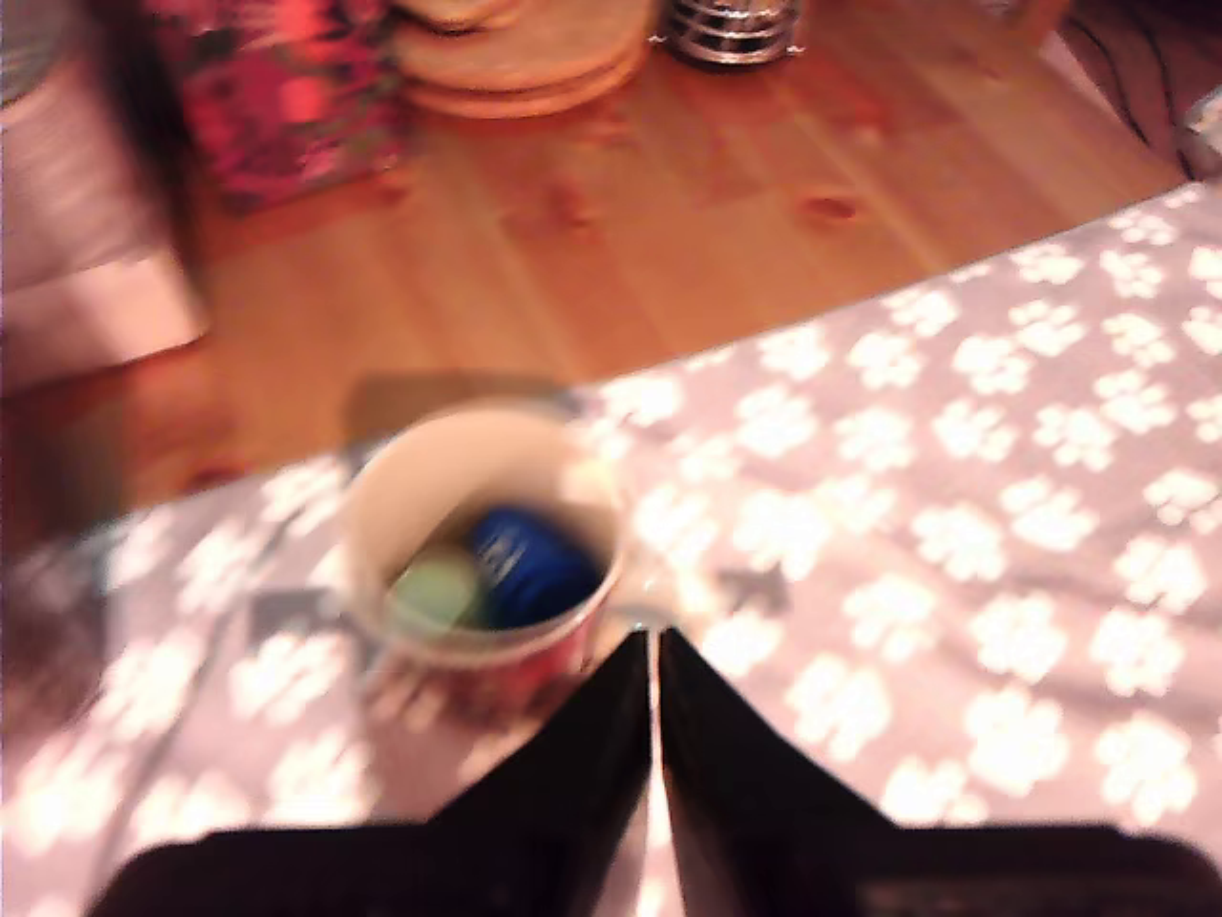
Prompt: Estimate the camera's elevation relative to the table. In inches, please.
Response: 11.4

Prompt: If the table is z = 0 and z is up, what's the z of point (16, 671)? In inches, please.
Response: 1.8

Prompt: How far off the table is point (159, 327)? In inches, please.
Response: 0.6

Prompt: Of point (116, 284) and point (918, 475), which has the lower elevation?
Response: point (918, 475)

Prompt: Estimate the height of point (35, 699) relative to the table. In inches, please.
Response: 1.0

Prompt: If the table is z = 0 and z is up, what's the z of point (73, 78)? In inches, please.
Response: 4.3

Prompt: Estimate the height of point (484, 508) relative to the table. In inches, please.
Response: 1.3

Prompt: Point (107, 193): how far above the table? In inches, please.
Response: 2.8

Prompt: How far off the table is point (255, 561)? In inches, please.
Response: 0.0

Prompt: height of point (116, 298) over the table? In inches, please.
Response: 1.4

